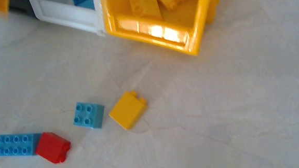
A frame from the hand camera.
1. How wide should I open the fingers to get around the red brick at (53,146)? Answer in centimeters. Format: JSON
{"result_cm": 4}
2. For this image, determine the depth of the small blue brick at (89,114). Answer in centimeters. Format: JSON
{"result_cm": 26}
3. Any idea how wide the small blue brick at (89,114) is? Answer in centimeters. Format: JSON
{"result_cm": 4}
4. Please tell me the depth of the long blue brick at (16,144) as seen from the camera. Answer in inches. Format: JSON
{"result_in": 11}
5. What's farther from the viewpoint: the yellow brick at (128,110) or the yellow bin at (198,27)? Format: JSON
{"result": "yellow brick"}
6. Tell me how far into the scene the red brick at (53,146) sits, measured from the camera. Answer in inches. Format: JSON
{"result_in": 11}
